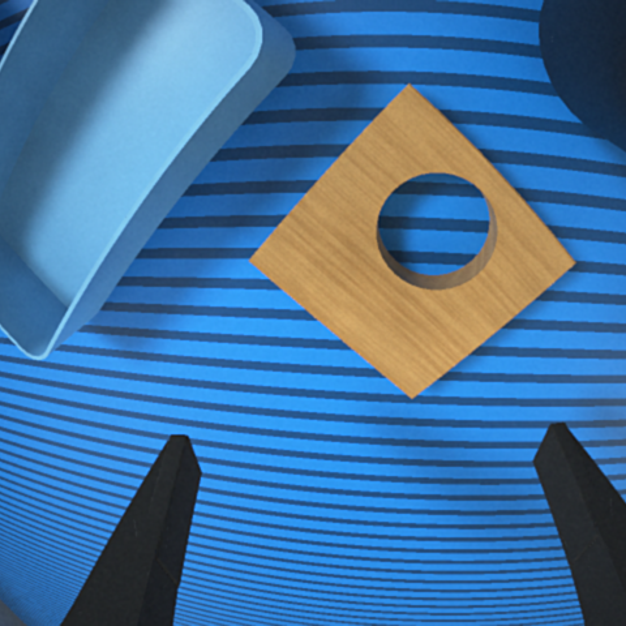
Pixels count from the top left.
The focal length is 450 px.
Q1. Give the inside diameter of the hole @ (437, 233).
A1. Approximately 3.5 cm

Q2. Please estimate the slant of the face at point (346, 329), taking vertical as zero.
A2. Approximately 90°

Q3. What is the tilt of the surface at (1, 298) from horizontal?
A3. Approximately 90°

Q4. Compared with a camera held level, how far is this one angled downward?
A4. Approximately 62°

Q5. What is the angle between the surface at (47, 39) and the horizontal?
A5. Approximately 90°

